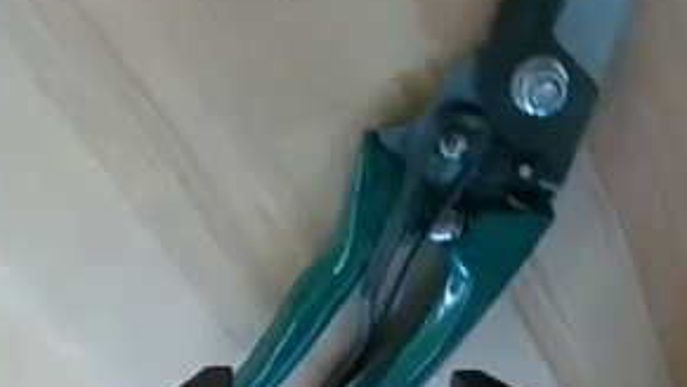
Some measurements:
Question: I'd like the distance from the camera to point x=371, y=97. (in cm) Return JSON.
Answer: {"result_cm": 18.1}

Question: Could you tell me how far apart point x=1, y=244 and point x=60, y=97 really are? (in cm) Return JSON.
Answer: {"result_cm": 5.0}

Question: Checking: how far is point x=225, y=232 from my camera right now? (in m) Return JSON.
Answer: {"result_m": 0.200}

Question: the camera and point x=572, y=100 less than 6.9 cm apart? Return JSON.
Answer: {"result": false}

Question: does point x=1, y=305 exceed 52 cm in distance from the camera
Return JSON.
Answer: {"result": false}

